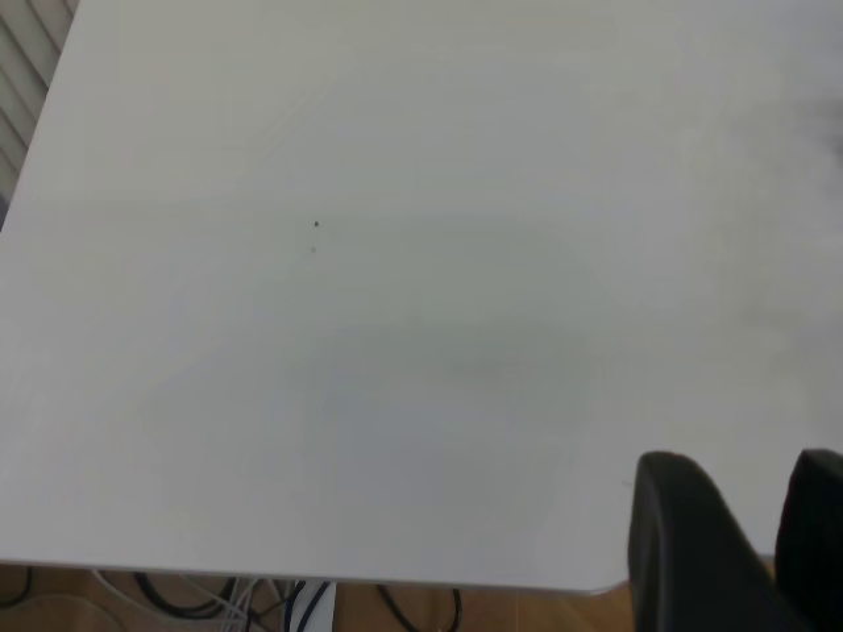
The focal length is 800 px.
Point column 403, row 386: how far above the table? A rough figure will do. Measured up from the table, point column 403, row 386 is at 0 inches.
